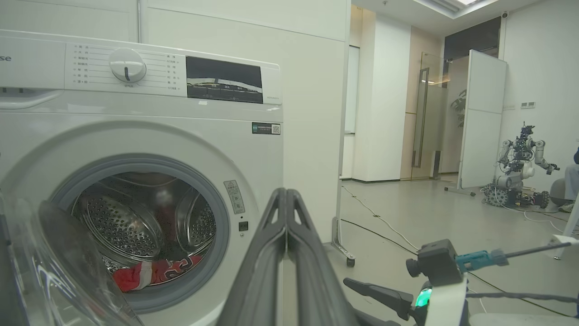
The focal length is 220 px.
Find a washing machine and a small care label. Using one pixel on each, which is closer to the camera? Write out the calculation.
Washing machine: pixel (141, 123), depth ≈ 33.7 cm
Small care label: pixel (260, 128), depth ≈ 43.7 cm
Compare the depths: 33.7 < 43.7
Closer to the camera: washing machine
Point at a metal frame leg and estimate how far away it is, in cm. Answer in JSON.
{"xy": [336, 232], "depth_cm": 128.7}
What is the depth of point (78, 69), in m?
0.283
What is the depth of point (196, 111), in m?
0.371
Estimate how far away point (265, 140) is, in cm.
44.6
